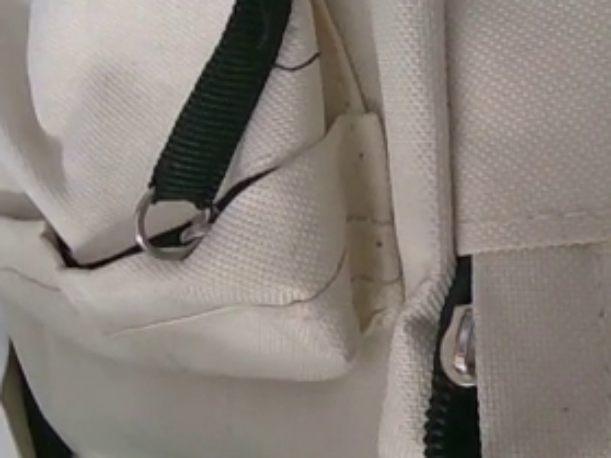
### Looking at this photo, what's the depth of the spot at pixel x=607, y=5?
113 mm.

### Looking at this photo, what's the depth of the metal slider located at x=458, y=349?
124 mm.

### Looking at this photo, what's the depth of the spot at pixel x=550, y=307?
119 mm.

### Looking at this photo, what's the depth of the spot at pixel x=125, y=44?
165 mm.

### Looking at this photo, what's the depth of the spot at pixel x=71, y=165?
188 mm.

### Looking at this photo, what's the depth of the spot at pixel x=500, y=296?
120 mm.

